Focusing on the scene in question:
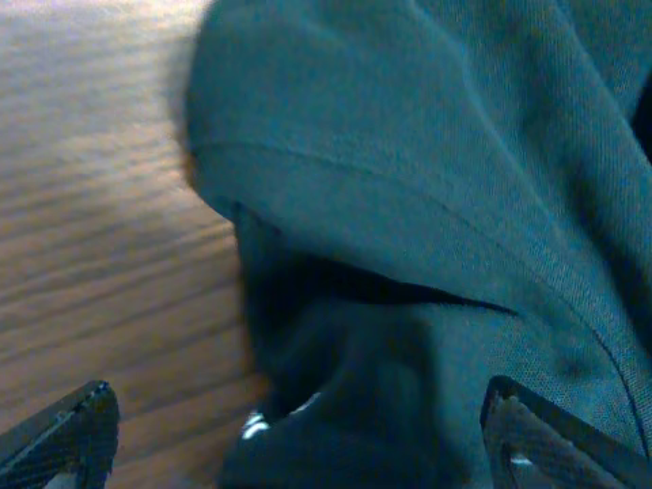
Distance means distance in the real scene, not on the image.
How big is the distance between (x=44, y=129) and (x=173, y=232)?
0.162 feet

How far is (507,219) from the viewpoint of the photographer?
0.450 ft

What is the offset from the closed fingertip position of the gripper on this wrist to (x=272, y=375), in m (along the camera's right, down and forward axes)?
(-0.007, 0.005, 0.034)

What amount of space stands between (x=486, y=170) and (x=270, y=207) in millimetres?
67

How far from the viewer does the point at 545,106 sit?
15.1 centimetres

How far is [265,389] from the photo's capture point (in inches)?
5.08

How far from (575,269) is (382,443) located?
0.079 metres

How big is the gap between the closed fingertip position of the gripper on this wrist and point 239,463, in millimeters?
38

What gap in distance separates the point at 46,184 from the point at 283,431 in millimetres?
98

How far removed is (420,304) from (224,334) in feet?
0.191

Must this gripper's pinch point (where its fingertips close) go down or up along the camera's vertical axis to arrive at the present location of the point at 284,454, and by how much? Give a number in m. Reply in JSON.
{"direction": "down", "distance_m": 0.023}

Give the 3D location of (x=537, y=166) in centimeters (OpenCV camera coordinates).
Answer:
(6.9, -2.6, 15.0)

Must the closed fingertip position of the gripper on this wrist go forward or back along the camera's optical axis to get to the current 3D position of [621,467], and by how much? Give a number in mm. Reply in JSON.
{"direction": "back", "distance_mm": 34}

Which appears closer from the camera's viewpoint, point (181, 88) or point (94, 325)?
point (94, 325)

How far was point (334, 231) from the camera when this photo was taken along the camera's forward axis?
0.129 meters

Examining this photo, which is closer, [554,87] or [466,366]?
[466,366]

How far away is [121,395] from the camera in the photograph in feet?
0.374

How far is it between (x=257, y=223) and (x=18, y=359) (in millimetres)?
74

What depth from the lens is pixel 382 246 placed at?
0.130m

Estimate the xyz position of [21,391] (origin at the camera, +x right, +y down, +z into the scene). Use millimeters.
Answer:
(-77, 37, 105)

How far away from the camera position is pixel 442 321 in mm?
130

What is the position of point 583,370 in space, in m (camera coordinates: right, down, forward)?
(0.077, 0.038, 0.138)

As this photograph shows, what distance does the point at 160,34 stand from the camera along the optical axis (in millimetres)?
150

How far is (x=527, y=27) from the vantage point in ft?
0.502
